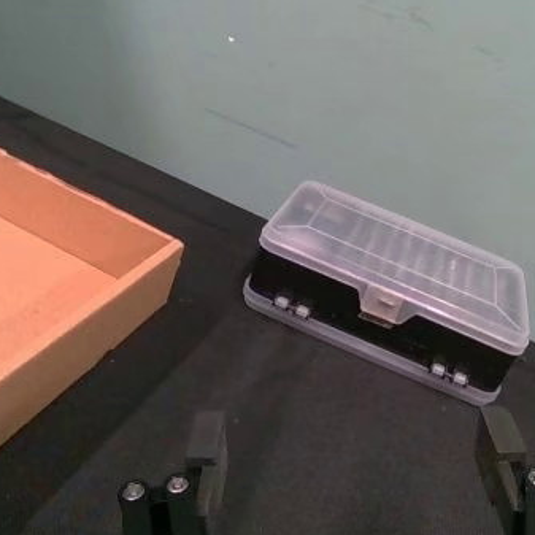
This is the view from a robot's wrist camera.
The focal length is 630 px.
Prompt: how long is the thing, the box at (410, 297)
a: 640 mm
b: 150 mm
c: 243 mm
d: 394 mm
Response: b

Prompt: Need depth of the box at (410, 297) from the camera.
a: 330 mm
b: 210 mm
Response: a

